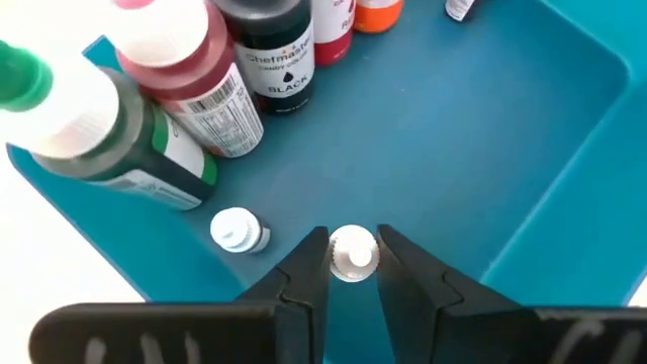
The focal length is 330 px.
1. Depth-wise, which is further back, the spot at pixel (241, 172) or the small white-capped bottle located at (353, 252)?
It's the spot at pixel (241, 172).
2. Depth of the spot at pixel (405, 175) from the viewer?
About 172 mm.
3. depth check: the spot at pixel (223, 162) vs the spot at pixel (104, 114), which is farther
I think the spot at pixel (223, 162).
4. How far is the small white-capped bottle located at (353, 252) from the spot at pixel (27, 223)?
I get 173 mm.
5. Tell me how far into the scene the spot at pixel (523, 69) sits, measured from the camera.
186 mm, roughly.
